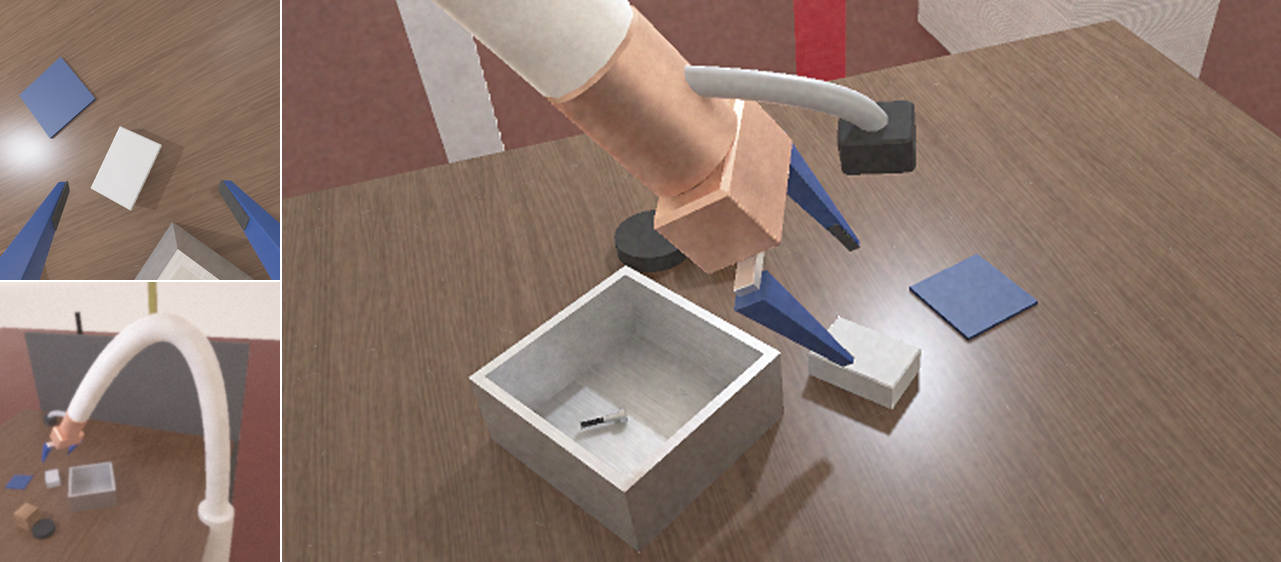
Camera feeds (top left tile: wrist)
the block at pixel 126,167 sideways distance from gripper: 0.7 cm to the left
required lateral move for the tile at pixel 56,97: left
Wrist camera up/down from the tool axis toward the tile at pixel 56,97: up
gripper advance to level with the tile at pixel 56,97: 12.2 cm
the block at pixel 126,167 observed depth: 16.7 cm
